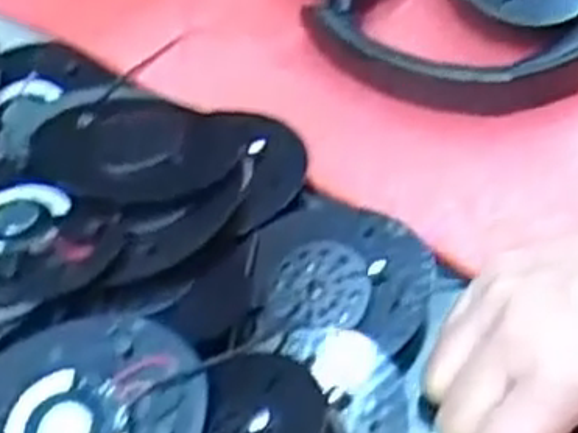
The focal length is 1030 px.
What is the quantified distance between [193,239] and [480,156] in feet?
0.417

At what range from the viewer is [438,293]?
404mm

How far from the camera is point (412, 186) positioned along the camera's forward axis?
41.9 centimetres

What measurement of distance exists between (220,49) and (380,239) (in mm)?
125

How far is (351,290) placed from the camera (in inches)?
15.27

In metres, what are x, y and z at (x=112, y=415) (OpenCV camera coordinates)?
(-0.054, 0.061, 0.333)

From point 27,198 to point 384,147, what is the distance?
0.477ft

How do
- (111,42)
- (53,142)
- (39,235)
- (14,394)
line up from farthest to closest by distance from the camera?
1. (111,42)
2. (53,142)
3. (39,235)
4. (14,394)

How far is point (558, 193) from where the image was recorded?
41.1cm

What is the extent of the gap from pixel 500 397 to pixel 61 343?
0.472 feet

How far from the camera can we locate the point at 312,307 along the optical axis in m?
0.386

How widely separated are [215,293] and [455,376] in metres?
0.093

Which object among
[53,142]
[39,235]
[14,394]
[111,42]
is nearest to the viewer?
[14,394]

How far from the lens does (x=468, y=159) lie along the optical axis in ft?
1.401

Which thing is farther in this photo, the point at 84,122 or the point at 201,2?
the point at 201,2

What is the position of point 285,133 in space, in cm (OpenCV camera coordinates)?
(-0.1, -3.5, 43.2)

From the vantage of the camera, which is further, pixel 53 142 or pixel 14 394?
pixel 53 142

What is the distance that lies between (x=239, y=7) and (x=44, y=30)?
0.091 m

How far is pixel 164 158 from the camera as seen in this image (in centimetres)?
40.1

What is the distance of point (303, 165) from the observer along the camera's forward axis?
0.427 metres

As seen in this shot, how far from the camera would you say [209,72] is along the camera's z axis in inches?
17.84

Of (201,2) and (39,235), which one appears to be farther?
(201,2)

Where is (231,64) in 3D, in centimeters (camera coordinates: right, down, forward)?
(-2.6, -6.8, 45.7)
